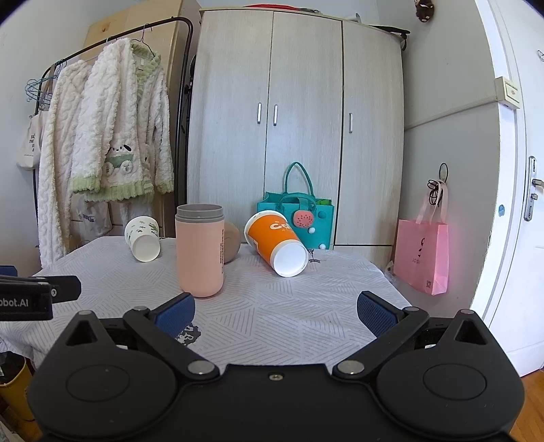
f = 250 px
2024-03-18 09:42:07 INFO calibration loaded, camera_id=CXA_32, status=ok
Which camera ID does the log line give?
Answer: CXA_32
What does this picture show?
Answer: A room with a cloth-covered surface holding a few cylindrical items, with furniture, hanging clothes and bags around it and black gripper parts in the foreground.
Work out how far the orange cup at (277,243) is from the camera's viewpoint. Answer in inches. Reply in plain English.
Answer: Somewhere near 15.3 inches.
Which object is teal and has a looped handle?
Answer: A handbag
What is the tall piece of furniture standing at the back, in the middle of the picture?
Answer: It is a wardrobe with pale doors.
